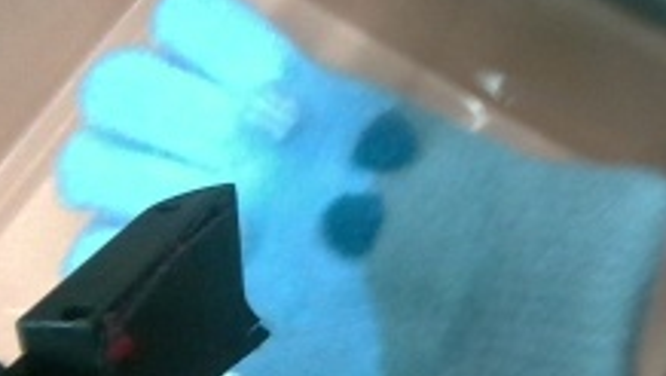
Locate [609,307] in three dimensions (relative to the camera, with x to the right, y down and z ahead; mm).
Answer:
(47, 20, 108)

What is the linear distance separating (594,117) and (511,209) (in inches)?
2.29

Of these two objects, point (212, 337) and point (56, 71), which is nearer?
point (212, 337)

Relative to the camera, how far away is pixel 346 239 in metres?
0.13

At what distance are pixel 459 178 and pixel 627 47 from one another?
43mm

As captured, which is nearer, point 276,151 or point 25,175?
point 276,151

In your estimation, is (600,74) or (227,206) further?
(600,74)

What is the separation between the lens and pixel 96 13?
25.4 cm

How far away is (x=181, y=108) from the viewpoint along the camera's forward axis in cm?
15.1

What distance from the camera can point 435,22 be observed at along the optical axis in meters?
0.19

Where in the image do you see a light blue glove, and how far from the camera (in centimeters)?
[432,282], 12.5 centimeters

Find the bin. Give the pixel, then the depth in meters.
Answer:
(68, 38), 0.251 meters

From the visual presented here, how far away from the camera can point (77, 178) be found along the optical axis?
0.16 m

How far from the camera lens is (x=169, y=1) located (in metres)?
0.16

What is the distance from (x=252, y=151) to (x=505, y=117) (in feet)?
0.29

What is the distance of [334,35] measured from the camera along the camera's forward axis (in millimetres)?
231

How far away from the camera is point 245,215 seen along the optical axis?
145 mm

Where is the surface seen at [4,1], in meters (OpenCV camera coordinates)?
(-0.102, -0.059, 0.229)
